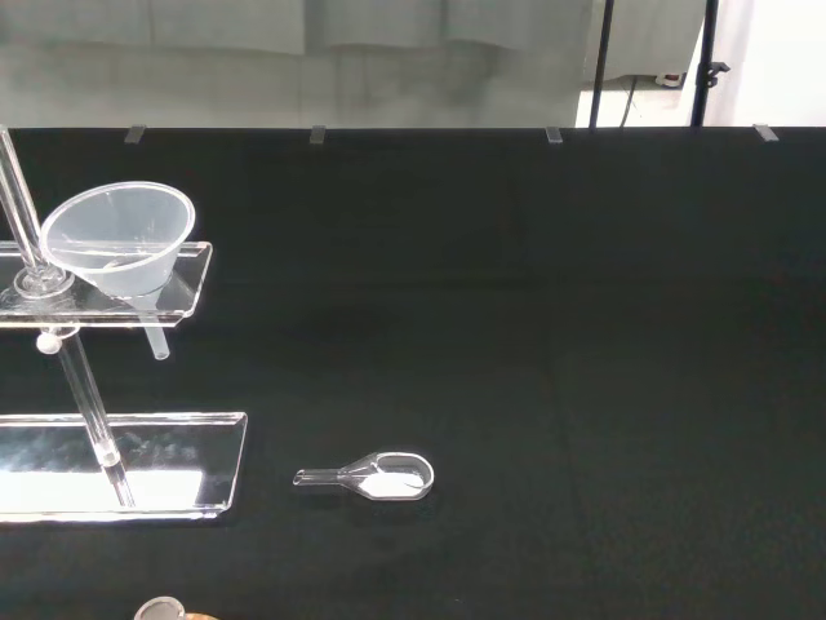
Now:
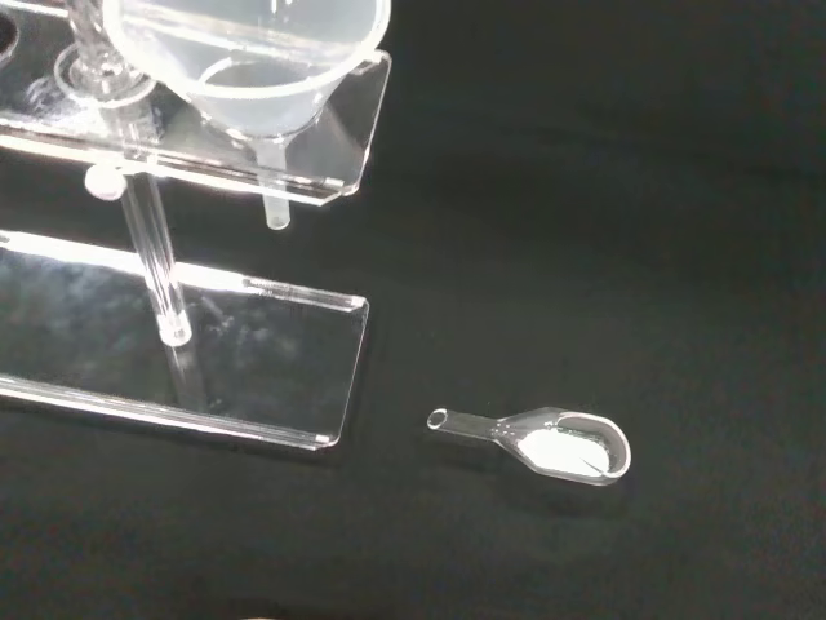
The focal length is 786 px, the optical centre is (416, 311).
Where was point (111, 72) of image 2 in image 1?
[47, 279]
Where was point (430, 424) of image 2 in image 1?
[294, 482]
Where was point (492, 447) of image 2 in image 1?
[341, 490]
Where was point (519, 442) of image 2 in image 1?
[360, 483]
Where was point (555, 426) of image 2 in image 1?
[382, 467]
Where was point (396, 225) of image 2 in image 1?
[265, 362]
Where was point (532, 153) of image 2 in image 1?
[360, 299]
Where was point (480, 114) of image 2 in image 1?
[321, 280]
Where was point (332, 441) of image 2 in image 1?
[226, 506]
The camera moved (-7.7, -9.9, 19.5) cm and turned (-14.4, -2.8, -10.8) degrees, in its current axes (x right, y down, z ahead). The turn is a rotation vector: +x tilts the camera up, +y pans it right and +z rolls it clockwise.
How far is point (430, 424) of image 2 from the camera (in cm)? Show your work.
In image 1: (294, 482)
Lens distortion: small
Corrected for the turn = (294, 482) rotated by (14.4, 2.8, 10.8) degrees = (324, 261)
Shift in y = 261 - 424 = -163 px
Pixels from centre = 261 - 311 = -50 px
Depth = (focal length · move down - pixels from centre · move ahead) / shift = (786 · (-9.9) - (-50) · 19.5) / (-163) = (-7781.4 - (-975)) / (-163) = -6806.4 / (-163) = 41.8 cm
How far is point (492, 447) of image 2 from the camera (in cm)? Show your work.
In image 1: (341, 490)
Lens distortion: small
Corrected for the turn = (341, 490) rotated by (14.4, 2.8, 10.8) degrees = (368, 277)
Shift in y = 277 - 447 = -170 px
Pixels from centre = 277 - 311 = -34 px
Depth = (focal length · move down - pixels from centre · move ahead) / shift = (786 · (-9.9) - (-34) · 19.5) / (-170) = (-7781.4 - (-663)) / (-170) = -7118.4 / (-170) = 41.9 cm
